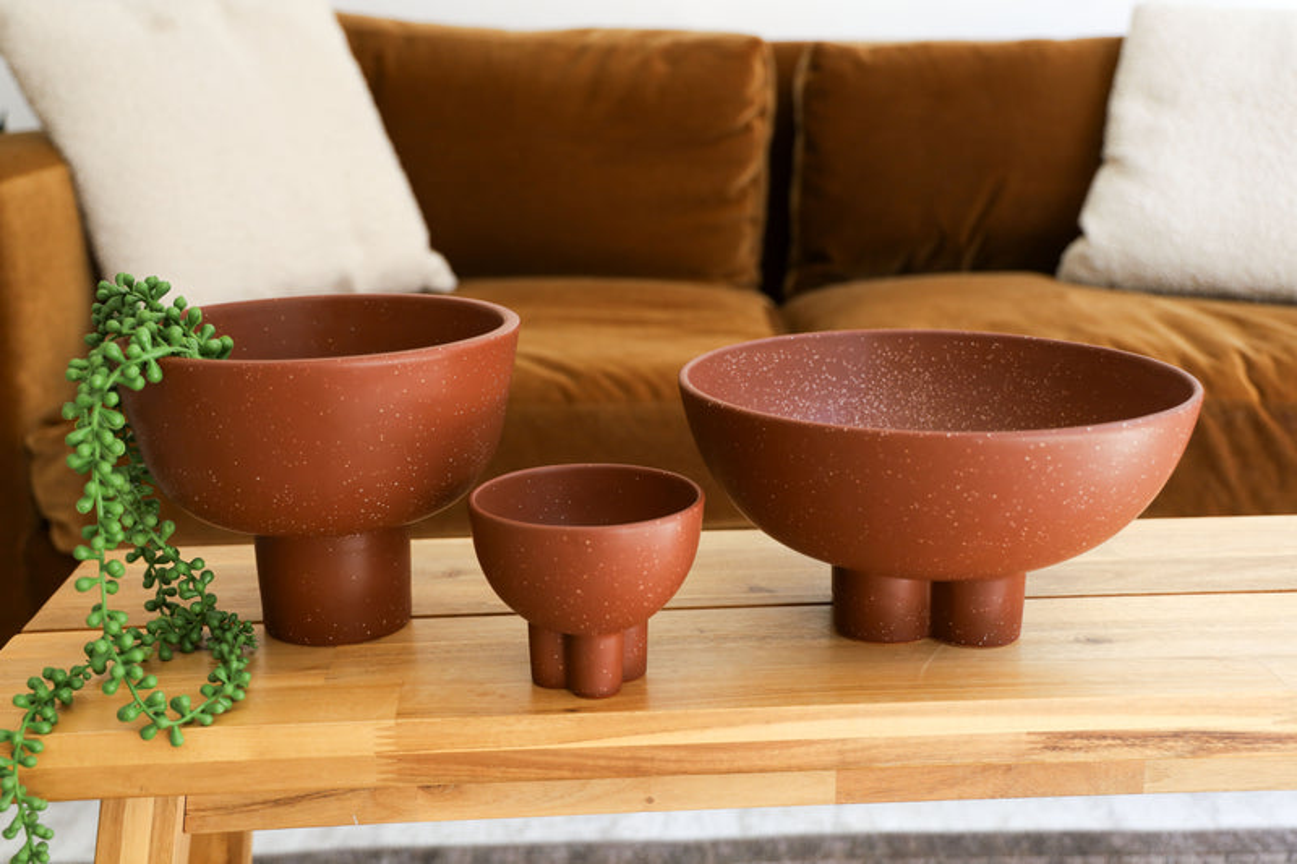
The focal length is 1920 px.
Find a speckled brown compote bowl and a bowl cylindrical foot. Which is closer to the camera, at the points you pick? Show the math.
Speckled brown compote bowl: pixel (939, 462), depth ≈ 102.1 cm
Bowl cylindrical foot: pixel (334, 585), depth ≈ 114.1 cm
Compare the depths: 102.1 < 114.1
Answer: speckled brown compote bowl
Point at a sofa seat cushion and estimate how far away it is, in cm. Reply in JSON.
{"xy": [553, 389], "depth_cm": 181.3}
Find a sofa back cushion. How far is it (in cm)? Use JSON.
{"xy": [577, 145], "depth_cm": 235.1}
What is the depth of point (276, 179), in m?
1.964
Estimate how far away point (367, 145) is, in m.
2.119
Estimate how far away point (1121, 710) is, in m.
1.055
